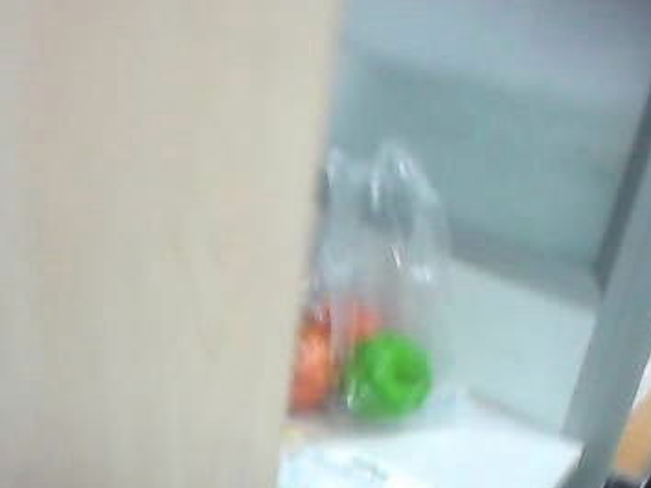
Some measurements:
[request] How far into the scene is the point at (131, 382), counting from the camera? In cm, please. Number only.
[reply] 21.8
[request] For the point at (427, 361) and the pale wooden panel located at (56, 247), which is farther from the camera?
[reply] point at (427, 361)
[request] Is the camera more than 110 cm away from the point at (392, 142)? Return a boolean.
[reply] false
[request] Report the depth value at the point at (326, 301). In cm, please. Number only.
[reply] 73.8
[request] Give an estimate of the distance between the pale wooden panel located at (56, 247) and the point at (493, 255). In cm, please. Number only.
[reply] 60.2
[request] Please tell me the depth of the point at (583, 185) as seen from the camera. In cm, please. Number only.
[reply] 70.3
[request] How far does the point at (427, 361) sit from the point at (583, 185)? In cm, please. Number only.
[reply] 20.3
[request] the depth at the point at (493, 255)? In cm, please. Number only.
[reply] 75.5
